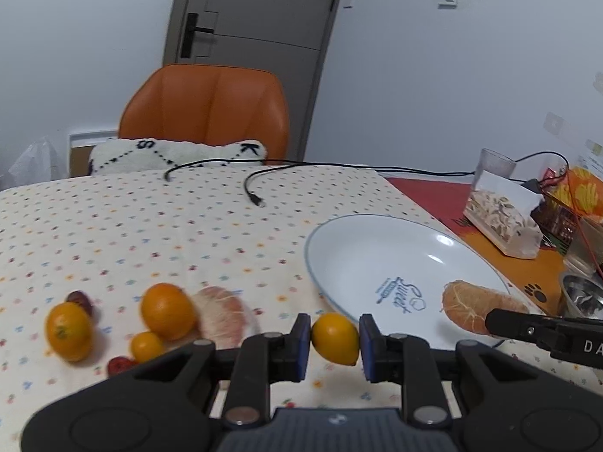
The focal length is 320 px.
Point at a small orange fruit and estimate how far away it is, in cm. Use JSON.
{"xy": [335, 343], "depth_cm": 13.3}
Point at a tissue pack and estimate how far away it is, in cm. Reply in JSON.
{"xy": [504, 220], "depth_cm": 46.3}
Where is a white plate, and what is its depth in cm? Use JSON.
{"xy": [362, 251], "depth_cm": 34.5}
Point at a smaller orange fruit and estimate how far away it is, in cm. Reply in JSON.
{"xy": [146, 345], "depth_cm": 17.2}
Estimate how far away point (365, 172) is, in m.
0.633
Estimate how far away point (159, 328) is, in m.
0.186
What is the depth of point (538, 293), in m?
0.388
